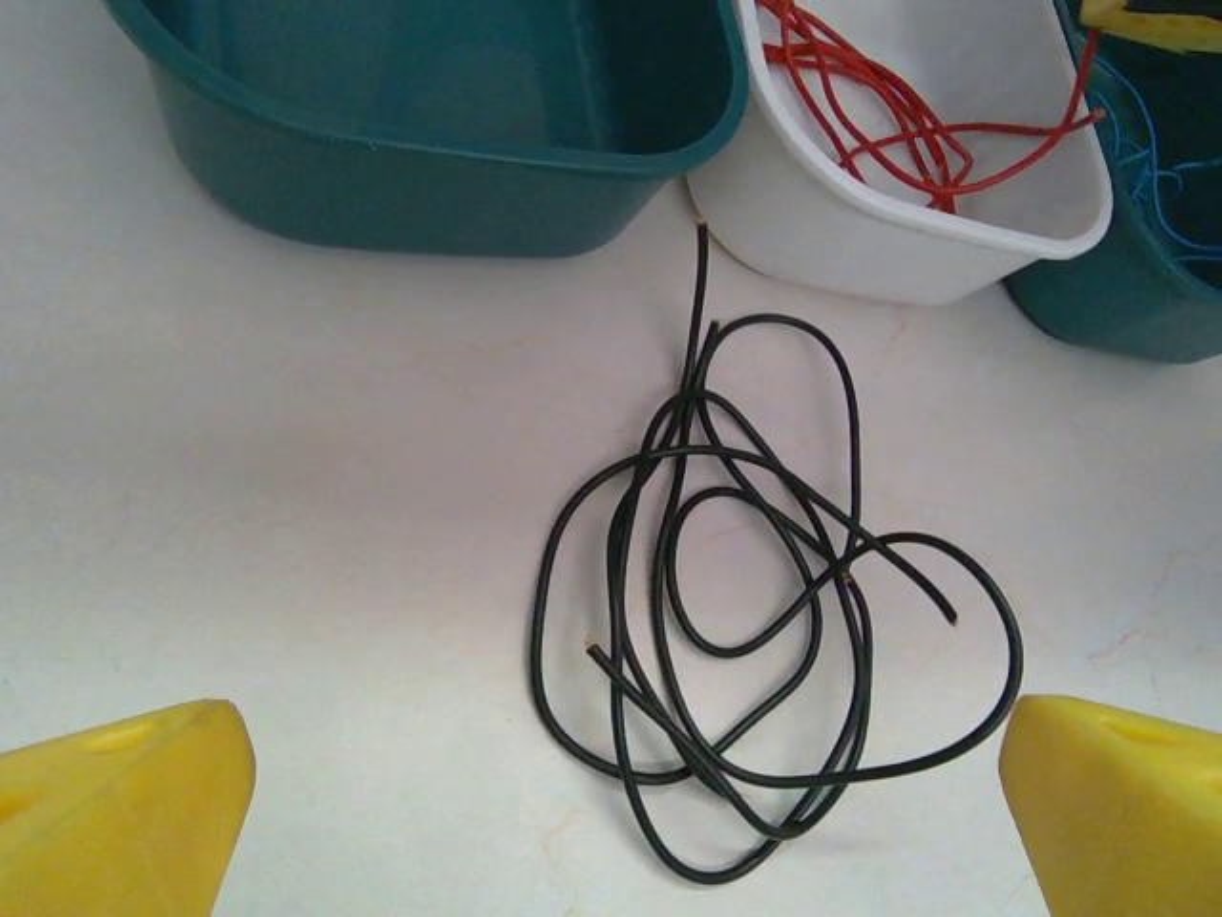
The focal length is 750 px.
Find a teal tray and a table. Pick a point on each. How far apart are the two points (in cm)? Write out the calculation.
Teal tray: at (419, 191), depth ≈ 18.6 cm
Table: at (287, 480), depth ≈ 19.3 cm
Offset across the image ≈ 8.0 cm
Depth offset = 19.3 − 18.6 = 0.7 cm
Distance = √(offset across the image² + depth offset²) = √(8.0² + 0.7²) = 8.0 cm
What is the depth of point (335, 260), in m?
0.217
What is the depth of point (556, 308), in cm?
24.2
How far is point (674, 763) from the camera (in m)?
0.210
